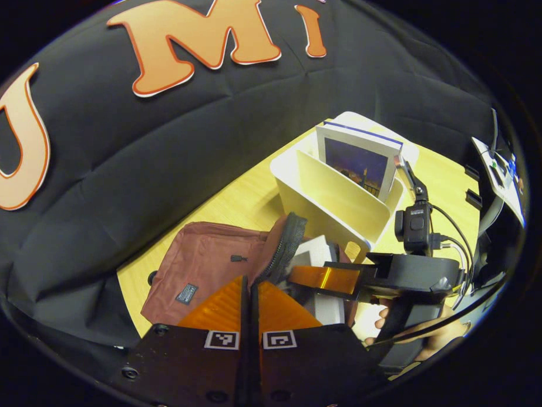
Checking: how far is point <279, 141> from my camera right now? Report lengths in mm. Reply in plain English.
Point <279, 141> appears at a camera distance of 627 millimeters.
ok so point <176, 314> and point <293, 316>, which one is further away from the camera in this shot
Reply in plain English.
Seen from the camera, of point <176, 314> and point <293, 316> the further one is point <176, 314>.
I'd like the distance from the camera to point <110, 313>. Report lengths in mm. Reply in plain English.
The camera is separated from point <110, 313> by 372 millimeters.
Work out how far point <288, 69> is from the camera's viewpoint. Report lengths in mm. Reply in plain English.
From the viewpoint of this photo, point <288, 69> is 443 millimeters away.
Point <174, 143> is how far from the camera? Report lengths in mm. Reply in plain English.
In this image, the depth of point <174, 143> is roughly 347 millimeters.
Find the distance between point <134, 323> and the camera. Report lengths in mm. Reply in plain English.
The camera's distance to point <134, 323> comes out to 320 millimeters.
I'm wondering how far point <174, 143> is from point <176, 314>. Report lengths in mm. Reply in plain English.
The vector from point <176, 314> to point <174, 143> has a length of 404 millimeters.
